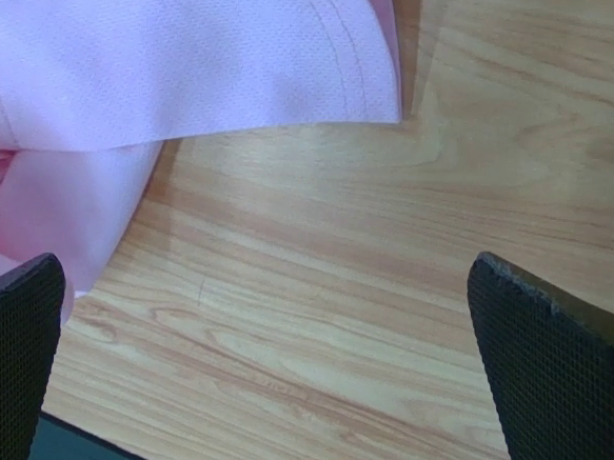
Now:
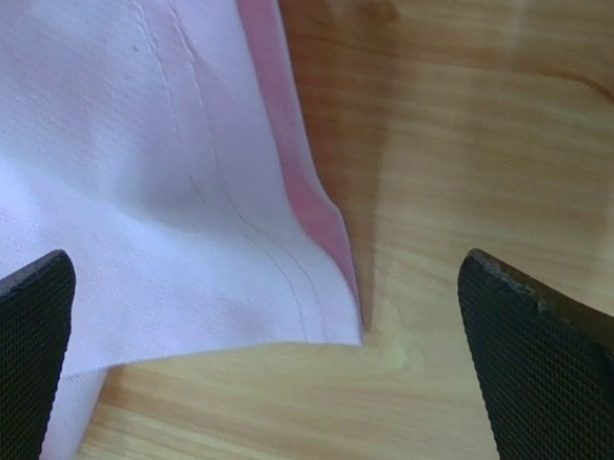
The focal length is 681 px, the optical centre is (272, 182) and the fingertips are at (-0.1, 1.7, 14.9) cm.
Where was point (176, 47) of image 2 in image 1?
out of view
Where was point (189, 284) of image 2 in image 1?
[241, 55]
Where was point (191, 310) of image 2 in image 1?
[241, 83]
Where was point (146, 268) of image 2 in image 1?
[203, 35]
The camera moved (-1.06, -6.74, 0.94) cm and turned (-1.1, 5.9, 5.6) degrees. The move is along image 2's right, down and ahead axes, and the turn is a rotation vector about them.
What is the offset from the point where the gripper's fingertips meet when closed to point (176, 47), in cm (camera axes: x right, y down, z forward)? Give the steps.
Match in image 1: out of view, so can't triangulate
Depth by eye ≈ 14.8 cm
Right of the camera = (x - centre x) * depth / focal length = (176 - 272) * 14.8 / 681 = -2.1 cm
Down from the camera = (y - centre y) * depth / focal length = (47 - 182) * 14.8 / 681 = -2.9 cm
From the fingertips = (right, down, depth) - fingertips = (-2.1, -2.9, 14.8) - (-0.1, 1.7, 14.9) = (-2.0, -4.6, -0.1) cm
Between the fingers? no
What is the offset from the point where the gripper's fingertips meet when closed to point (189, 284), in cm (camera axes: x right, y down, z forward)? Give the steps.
Match in image 1: (241, 55)
Lens distortion: small
Corrected for the turn = (241, 55) rotated by (1.1, -5.9, -5.6) degrees = (157, 47)
Disparity in y = 47 - 284 = -237 px
Pixels from centre = 47 - 182 = -135 px
Depth = (focal length * move down - pixels from centre * move ahead) / disparity = (681 * (-6.74) - (-135) * 0.94) / (-237) = (-4589.94 - (-126.9)) / (-237) = -4463.04 / (-237) = 18.8 cm
Right of the camera = (x - centre x) * depth / focal length = (189 - 272) * 18.8 / 681 = -2.3 cm
Down from the camera = (y - centre y) * depth / focal length = (284 - 182) * 18.8 / 681 = 2.8 cm
From the fingertips = (right, down, depth) - fingertips = (-2.3, 2.8, 18.8) - (-0.1, 1.7, 14.9) = (-2.2, 1.1, 3.9) cm
Between the fingers? no
